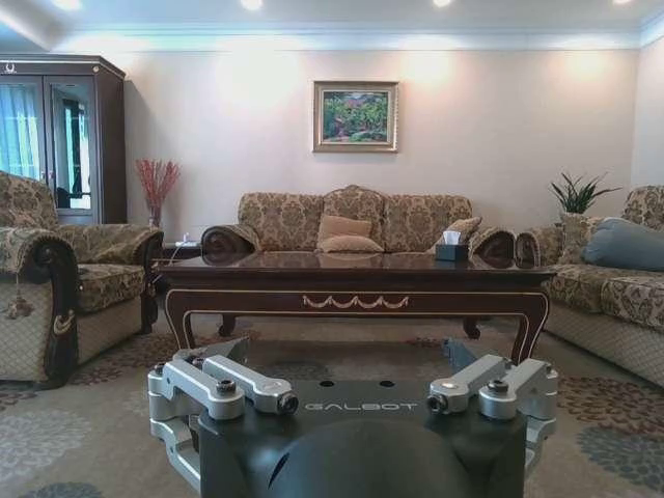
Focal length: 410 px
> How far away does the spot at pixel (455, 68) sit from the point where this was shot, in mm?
The depth is 3785 millimetres.
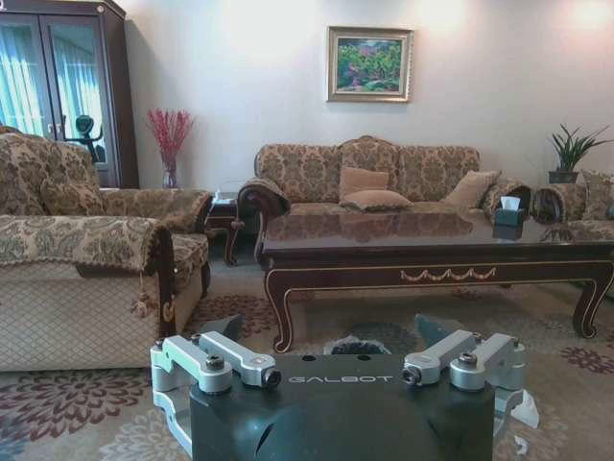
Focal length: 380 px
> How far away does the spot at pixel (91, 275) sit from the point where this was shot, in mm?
The depth is 1350 millimetres.
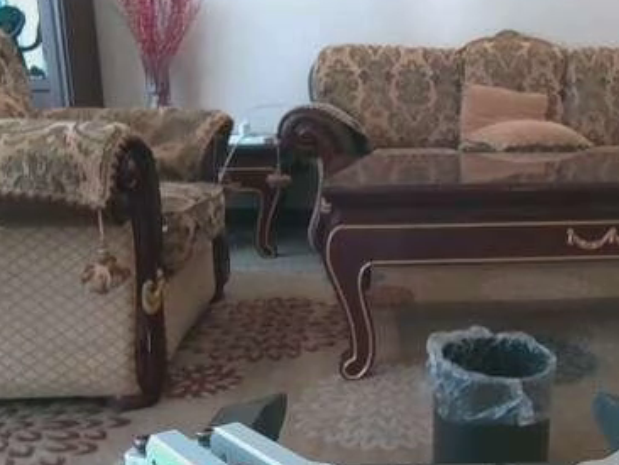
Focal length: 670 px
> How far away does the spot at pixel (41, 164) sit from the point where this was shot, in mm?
The depth is 1364 millimetres.
